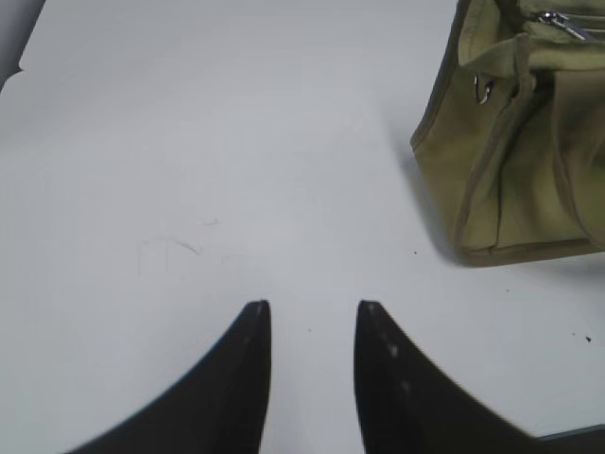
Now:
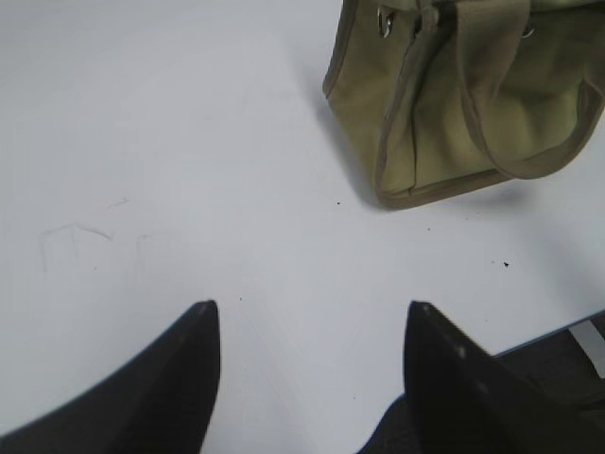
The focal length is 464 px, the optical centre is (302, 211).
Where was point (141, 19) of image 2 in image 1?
[251, 67]
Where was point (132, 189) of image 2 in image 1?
[224, 215]
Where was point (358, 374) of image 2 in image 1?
hidden
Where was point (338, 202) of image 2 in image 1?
[415, 252]
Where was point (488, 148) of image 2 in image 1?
[578, 215]
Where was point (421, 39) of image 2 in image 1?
[516, 103]
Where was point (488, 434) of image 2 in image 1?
on the gripper
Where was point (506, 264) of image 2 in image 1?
[588, 339]
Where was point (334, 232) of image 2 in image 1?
[407, 280]
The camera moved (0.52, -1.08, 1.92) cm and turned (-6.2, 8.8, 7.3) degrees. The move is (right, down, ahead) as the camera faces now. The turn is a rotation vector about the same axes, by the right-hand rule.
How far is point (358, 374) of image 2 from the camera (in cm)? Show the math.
Match in image 1: hidden, so can't triangulate
Depth by eye: about 33.9 cm
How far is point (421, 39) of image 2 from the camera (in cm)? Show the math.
Match in image 1: (516, 103)
Lens distortion: small
Without the rotation = (516, 103) rotated by (6.2, -8.8, -7.3) degrees = (422, 34)
Parallax in y = 34 - 39 = -5 px, too small to triangulate
Depth by eye: about 30.1 cm
